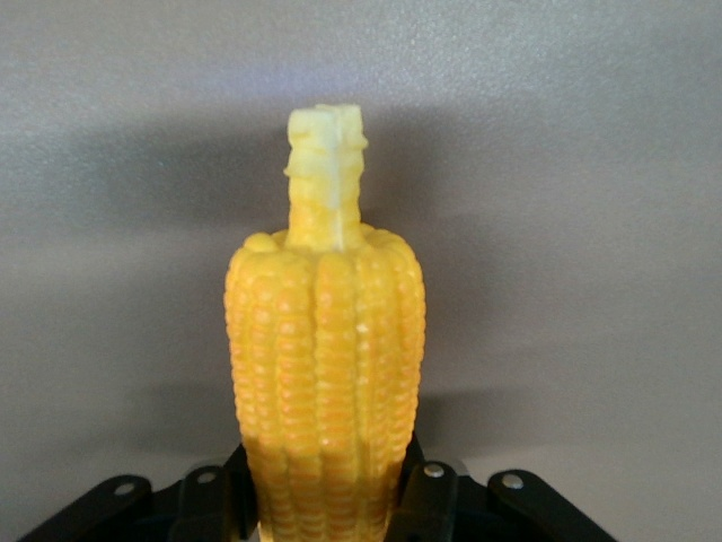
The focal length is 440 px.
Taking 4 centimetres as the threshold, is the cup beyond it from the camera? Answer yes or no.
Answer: not in the image
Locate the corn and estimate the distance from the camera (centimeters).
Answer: (326, 363), 9.5 centimetres
